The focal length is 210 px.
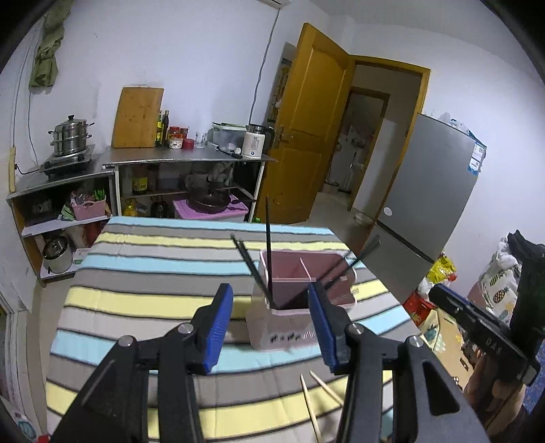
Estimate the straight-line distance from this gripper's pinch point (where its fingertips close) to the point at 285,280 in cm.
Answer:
15.9

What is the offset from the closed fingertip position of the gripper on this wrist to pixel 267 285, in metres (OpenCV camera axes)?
(-0.003, 0.032, 0.136)

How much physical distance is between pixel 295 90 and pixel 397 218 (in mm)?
1202

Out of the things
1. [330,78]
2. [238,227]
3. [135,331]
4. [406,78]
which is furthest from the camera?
[406,78]

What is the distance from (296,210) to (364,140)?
260.7cm

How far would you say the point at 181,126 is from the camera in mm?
1321

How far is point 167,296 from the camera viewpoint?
33.7 centimetres

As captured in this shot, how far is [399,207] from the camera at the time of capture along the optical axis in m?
1.093

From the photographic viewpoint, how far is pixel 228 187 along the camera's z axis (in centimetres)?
171.2

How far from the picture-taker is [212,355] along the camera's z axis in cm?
7.1

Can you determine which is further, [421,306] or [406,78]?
[406,78]

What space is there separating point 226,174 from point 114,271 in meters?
1.405

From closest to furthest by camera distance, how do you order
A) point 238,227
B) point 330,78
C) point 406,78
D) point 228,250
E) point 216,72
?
point 228,250
point 238,227
point 216,72
point 330,78
point 406,78

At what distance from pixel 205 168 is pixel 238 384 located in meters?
1.594

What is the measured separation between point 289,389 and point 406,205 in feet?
3.927

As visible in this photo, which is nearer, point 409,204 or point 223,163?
point 409,204

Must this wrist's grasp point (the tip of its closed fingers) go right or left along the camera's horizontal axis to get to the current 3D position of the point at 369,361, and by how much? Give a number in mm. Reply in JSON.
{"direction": "right", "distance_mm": 36}

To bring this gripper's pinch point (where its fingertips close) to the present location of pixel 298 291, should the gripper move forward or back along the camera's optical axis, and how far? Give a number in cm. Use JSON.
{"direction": "forward", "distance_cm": 17.0}

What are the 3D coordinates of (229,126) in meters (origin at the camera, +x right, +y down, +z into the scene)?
(-0.290, -0.779, 1.361)

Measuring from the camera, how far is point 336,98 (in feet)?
5.365

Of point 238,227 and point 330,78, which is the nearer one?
point 238,227

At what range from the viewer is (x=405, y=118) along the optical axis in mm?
2098

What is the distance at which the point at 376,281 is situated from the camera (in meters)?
0.511

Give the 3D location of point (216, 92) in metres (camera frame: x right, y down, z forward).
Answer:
(-0.417, -1.098, 1.324)

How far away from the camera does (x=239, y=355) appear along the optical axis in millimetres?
283

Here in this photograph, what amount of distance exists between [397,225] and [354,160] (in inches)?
126.17

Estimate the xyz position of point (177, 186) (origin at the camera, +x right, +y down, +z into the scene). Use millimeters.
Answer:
(-692, -358, 1449)
